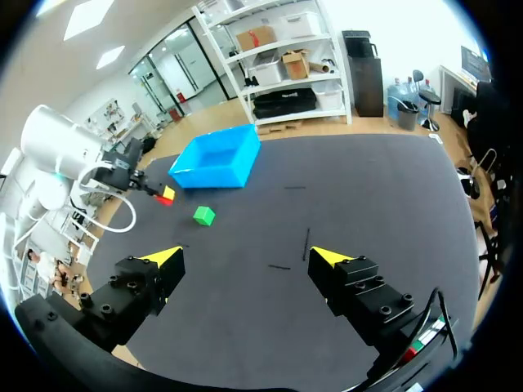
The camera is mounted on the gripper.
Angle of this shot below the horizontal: 47°
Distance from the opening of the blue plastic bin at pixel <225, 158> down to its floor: 7.1cm
